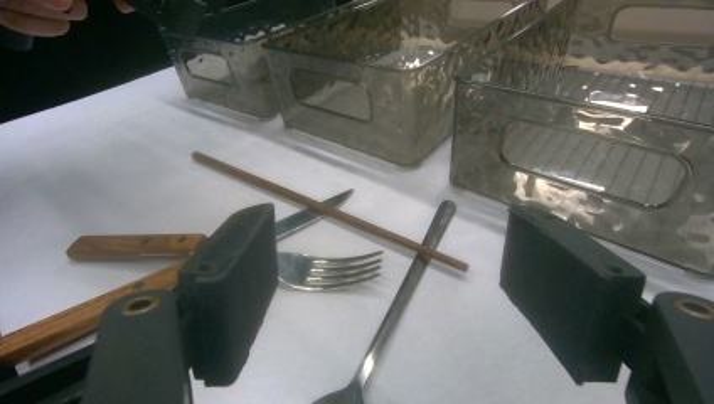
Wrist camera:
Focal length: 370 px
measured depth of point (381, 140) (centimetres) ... 27.5
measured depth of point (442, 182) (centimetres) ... 26.3
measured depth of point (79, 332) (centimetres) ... 18.5
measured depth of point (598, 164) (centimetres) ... 21.8
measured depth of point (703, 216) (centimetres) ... 16.4
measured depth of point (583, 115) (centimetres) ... 17.4
